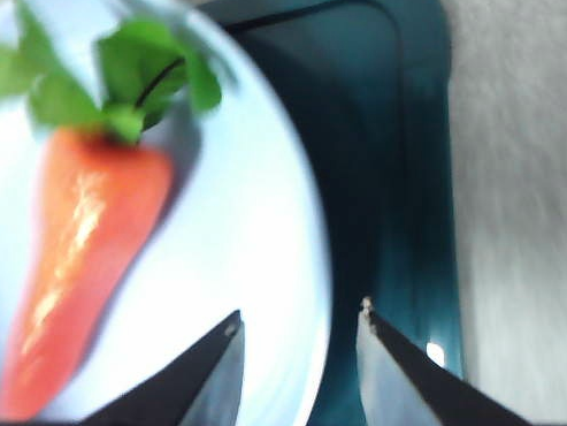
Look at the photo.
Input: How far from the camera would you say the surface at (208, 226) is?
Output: Approximately 19.1 cm.
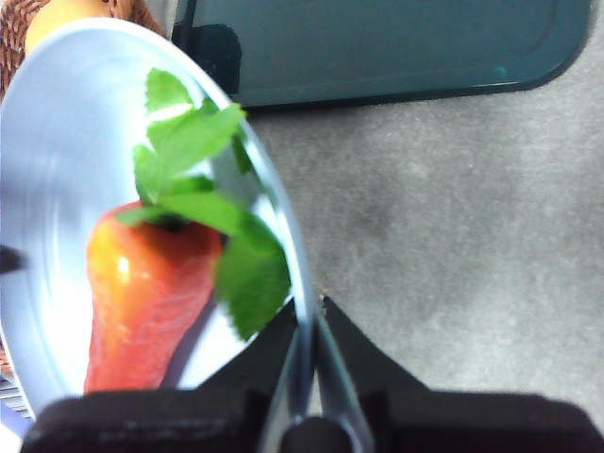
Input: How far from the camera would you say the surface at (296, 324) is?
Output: Approximately 10.9 cm.
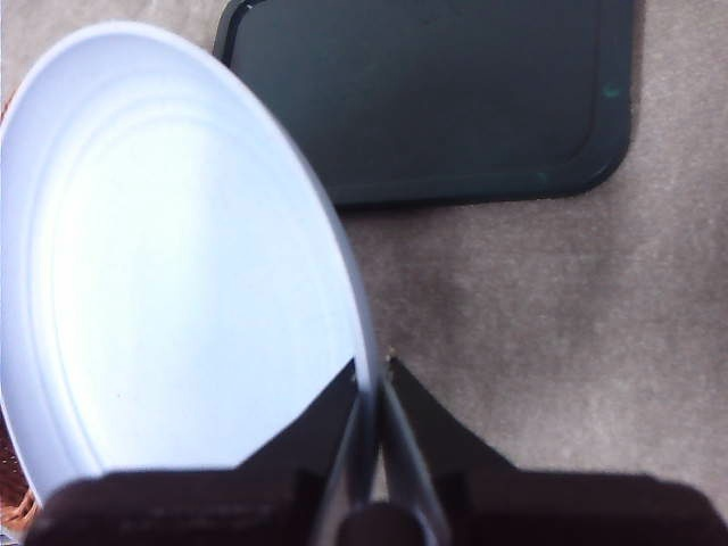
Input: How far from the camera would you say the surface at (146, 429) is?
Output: Approximately 21.3 cm.
